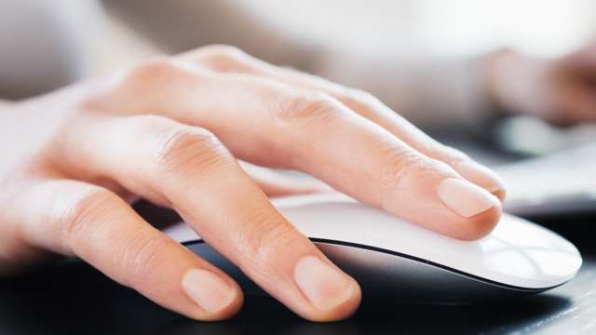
Query: Measure the white computer mouse near (420, 253) for me, longest side.
(A) 0.16 m
(B) 0.10 m
Result: (B) 0.10 m
